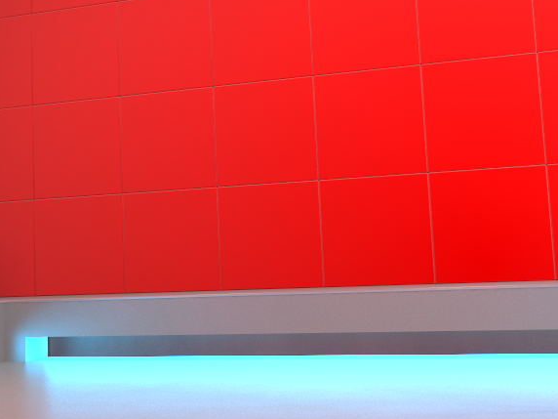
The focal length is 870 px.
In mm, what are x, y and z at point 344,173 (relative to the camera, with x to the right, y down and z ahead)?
(304, -169, 4071)

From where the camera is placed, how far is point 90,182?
14.3ft

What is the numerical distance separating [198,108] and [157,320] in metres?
1.27

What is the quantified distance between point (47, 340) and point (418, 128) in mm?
1912

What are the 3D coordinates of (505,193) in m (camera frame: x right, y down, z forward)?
(0.99, -0.07, 3.91)

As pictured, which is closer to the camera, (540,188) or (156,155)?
(540,188)

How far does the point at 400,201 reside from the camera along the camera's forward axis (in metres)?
4.01

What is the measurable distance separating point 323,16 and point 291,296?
5.01 ft

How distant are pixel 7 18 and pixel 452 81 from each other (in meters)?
2.36

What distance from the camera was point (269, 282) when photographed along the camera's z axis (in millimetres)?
4122

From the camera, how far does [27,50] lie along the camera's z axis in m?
4.49

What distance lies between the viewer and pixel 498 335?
3.30 m

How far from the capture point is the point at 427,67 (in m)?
4.01

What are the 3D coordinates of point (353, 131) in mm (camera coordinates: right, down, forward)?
(346, -366, 4074)

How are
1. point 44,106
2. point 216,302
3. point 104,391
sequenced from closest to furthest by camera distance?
point 104,391 < point 216,302 < point 44,106

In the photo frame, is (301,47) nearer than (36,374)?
No

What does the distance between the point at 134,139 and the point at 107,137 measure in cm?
15

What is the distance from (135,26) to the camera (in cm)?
436

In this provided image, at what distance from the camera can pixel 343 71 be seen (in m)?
4.10

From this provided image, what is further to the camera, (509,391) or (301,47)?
(301,47)

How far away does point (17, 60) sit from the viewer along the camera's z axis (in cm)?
450

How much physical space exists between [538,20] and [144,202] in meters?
2.02

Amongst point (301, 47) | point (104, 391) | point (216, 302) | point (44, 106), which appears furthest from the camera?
point (44, 106)
